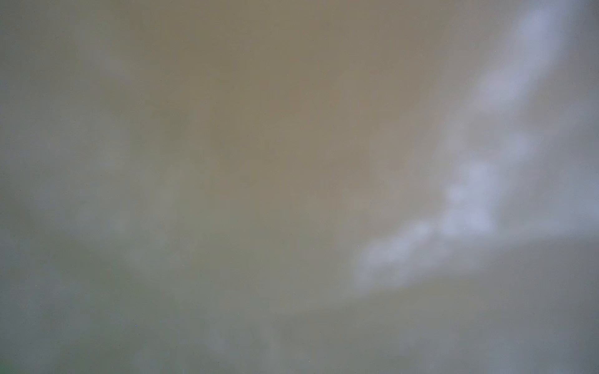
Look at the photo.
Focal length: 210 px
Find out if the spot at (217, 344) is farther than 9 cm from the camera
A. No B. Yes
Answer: A. No
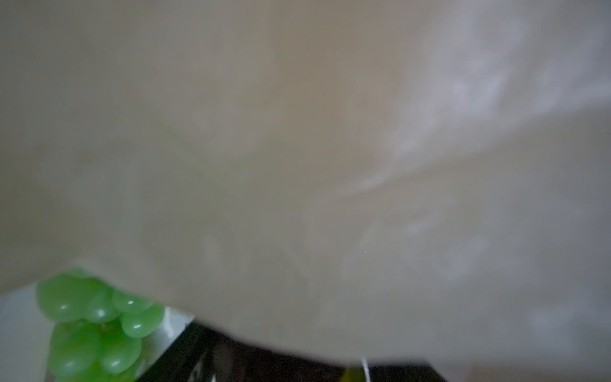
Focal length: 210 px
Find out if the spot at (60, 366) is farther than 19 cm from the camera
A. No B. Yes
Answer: A. No
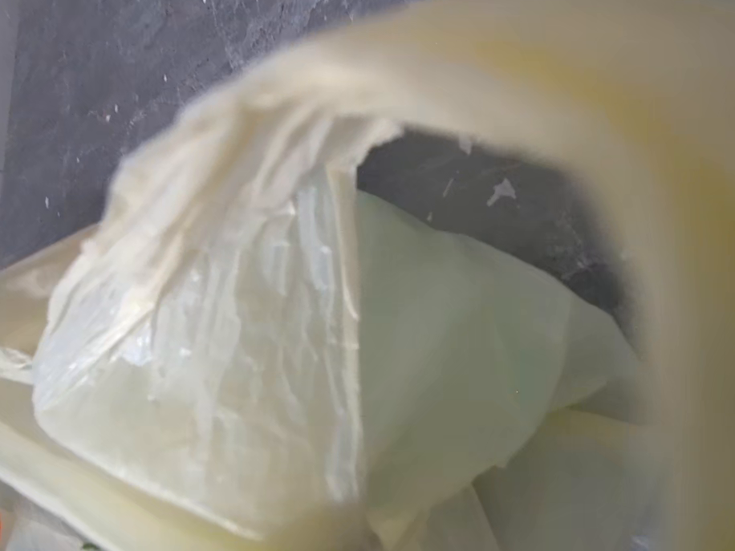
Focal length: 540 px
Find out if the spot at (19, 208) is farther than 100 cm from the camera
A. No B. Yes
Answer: A. No
